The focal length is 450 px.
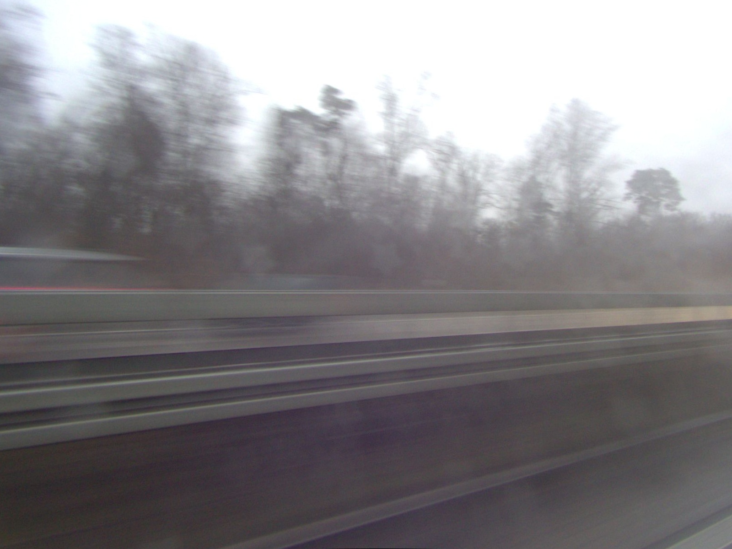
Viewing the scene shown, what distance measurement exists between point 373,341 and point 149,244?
11.1 ft

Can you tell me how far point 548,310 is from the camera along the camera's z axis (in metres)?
5.13

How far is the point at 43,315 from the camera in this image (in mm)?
2731

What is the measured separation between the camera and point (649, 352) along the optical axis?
5.27m

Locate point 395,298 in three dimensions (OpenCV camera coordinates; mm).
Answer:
(260, 205, 3936)

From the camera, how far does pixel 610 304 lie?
5.46 metres

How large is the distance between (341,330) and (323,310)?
353 millimetres

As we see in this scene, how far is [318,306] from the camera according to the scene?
353cm

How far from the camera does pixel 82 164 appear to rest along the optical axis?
2624cm

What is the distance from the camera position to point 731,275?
8157 mm

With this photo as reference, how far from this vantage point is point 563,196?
51.1 metres

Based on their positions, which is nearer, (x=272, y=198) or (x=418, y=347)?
(x=418, y=347)

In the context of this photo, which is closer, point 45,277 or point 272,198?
point 45,277

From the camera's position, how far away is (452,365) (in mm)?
3972

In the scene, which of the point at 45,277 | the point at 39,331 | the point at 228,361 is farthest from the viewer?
the point at 45,277

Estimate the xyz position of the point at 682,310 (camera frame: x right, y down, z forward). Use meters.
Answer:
(4.52, 0.49, 6.26)

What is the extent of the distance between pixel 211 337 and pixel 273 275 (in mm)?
648

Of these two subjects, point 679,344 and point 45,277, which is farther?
point 679,344

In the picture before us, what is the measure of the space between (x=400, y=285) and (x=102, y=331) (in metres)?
2.34

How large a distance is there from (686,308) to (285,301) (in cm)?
583

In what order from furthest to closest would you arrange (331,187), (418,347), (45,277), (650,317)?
(331,187) > (650,317) > (45,277) > (418,347)

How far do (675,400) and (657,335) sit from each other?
3.12 ft

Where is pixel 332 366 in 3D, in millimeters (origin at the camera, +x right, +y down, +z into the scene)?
(-255, 670, 3424)
